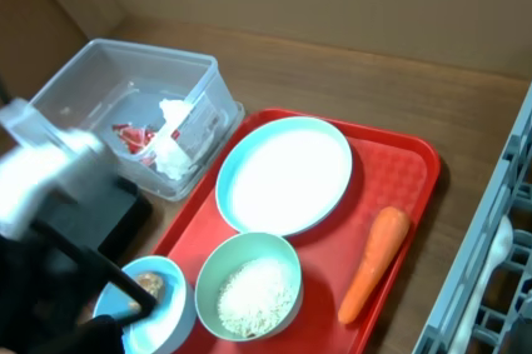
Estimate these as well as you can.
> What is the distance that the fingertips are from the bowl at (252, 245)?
Roughly 37.2 centimetres.
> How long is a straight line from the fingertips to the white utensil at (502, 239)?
I'd put it at 33.0 centimetres.
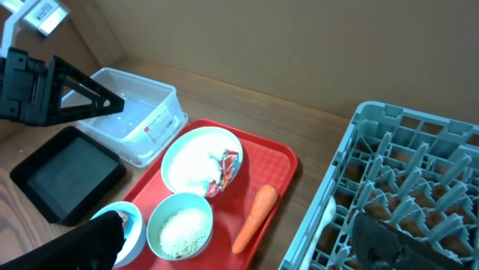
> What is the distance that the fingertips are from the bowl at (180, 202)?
Roughly 39.6 centimetres.
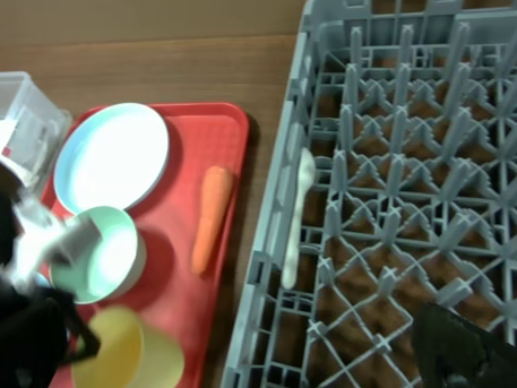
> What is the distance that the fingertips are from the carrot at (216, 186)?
Roughly 34.1 centimetres.
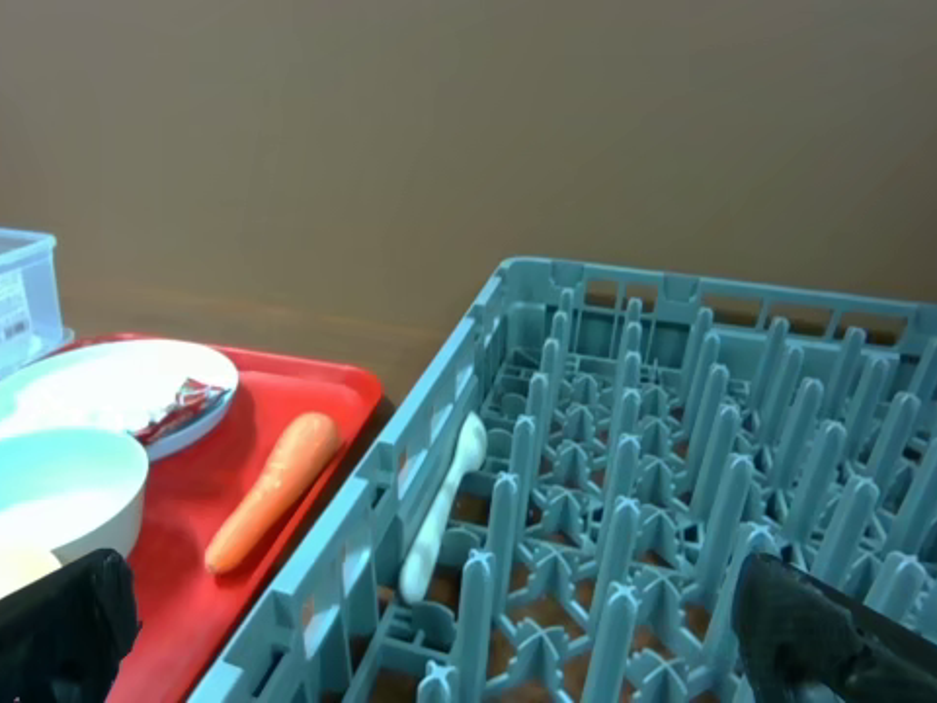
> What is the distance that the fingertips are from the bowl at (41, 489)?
Roughly 37.0 centimetres.
